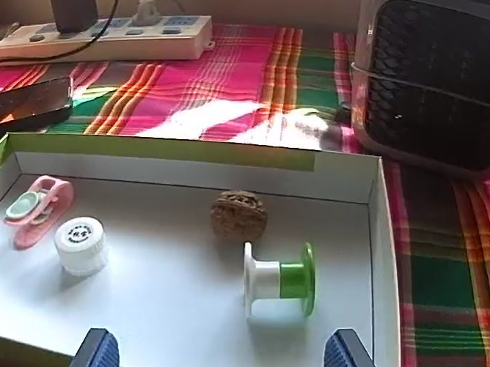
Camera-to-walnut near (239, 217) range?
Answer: From where the picture was taken, the walnut near (239, 217) is about 231 mm away.
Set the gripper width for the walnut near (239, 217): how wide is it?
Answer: The span of the walnut near (239, 217) from edge to edge is 30 mm.
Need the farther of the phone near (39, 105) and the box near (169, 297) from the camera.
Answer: Out of the phone near (39, 105) and the box near (169, 297), the one further from the camera is the phone.
